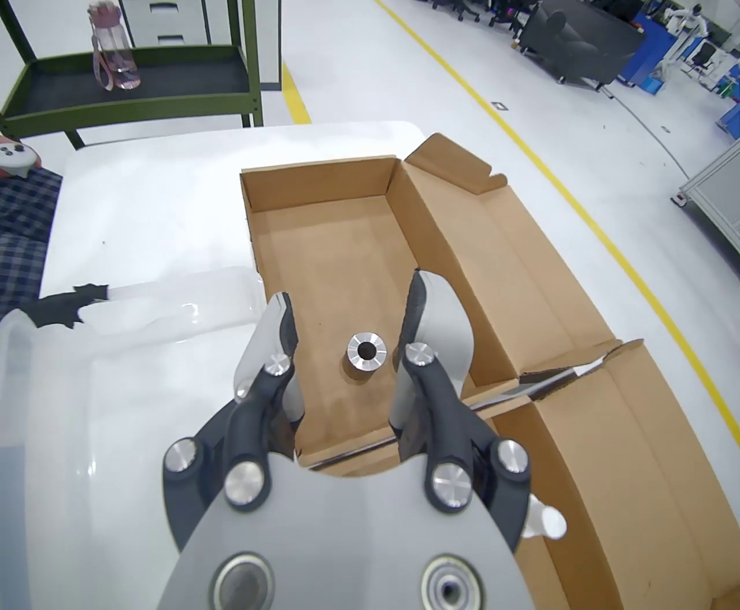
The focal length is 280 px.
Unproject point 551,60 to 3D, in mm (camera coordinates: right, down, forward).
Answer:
(2096, -2532, 2724)

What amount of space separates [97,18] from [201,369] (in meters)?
1.003

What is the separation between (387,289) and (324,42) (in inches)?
106.33

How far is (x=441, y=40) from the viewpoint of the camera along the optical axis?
103.02 inches

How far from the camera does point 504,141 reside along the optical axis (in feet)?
5.996

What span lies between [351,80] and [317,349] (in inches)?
86.64

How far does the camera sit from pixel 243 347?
0.994 ft

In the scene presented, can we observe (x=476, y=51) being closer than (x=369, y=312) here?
No

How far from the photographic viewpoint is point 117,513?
22.2 cm

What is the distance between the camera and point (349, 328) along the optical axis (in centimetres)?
32.6

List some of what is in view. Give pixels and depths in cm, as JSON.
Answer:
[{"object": "cardboard box", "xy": [335, 243], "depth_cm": 37.9}, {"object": "upright steel bushing", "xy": [365, 353], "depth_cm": 28.0}]

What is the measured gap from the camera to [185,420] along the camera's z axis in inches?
10.39

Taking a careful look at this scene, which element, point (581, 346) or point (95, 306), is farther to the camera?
point (581, 346)

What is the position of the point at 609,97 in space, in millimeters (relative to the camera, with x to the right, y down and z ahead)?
(3020, -2366, 2974)

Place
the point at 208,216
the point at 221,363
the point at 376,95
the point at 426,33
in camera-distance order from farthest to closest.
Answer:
the point at 426,33 → the point at 376,95 → the point at 208,216 → the point at 221,363

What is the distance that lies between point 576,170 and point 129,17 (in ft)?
9.045

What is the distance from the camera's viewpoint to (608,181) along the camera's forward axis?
188.2 cm

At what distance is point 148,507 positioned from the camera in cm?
22.9
